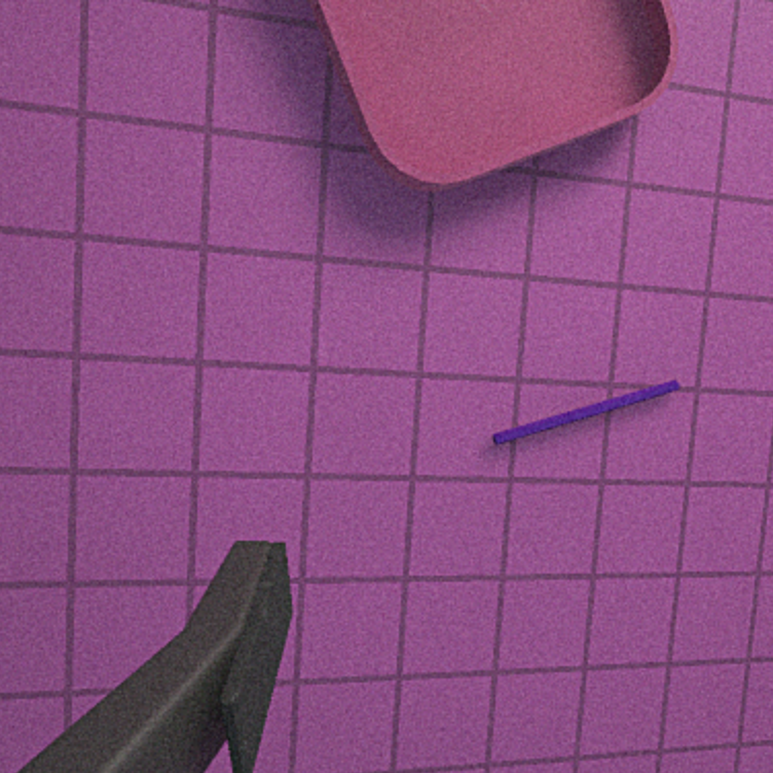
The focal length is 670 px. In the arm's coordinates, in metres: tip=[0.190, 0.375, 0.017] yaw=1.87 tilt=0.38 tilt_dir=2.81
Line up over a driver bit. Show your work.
Driver bit: at (584, 412)
Where the gripper would land: (459, 459)
Error right in the image ≈ 0.038 m
Error up in the image ≈ 0.014 m
Image right, in the arm's axes = (cos(yaw), sin(yaw)) = (cos(1.87), sin(1.87)) = (-0.295, 0.956)
Image up, in the arm's axes = (-sin(yaw), cos(yaw)) = (-0.956, -0.295)
Move = error right · image right + error up · image up = 0.038 · (-0.295, 0.956) + 0.014 · (-0.956, -0.295) = (-0.025, 0.032) m
Target = tip + move = (0.190, 0.375) + (-0.025, 0.032) = (0.165, 0.407) m
Distance to move = √((-0.025)² + 0.032²) = 0.041 m
Lined up before the move (within 0.02 m)? 0.041 ≥ 0.02, so no
